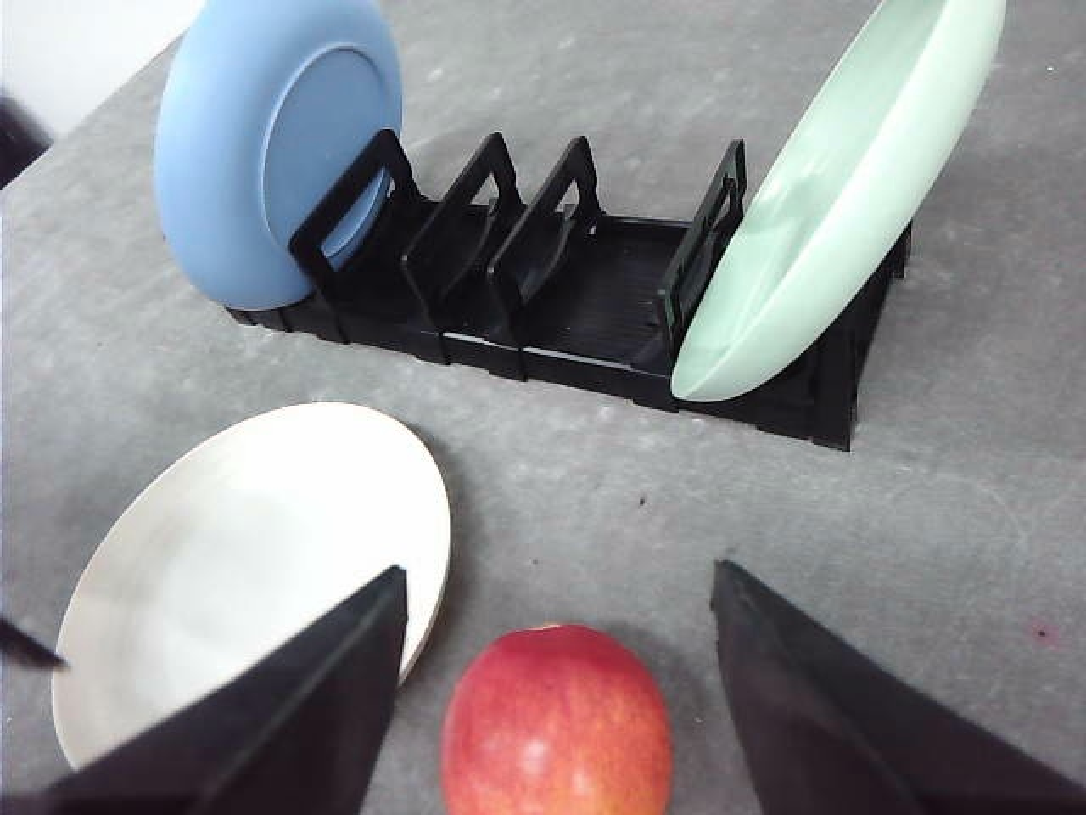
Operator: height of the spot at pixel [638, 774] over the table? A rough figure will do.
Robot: 5cm
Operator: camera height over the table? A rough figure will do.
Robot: 30cm
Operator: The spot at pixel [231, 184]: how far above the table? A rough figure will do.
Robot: 13cm
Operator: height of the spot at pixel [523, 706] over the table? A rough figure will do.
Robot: 7cm
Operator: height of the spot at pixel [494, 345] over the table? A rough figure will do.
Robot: 2cm
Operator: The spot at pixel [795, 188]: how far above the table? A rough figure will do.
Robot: 5cm
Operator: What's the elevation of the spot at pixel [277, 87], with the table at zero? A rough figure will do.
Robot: 15cm
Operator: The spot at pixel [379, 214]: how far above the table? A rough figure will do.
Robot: 3cm
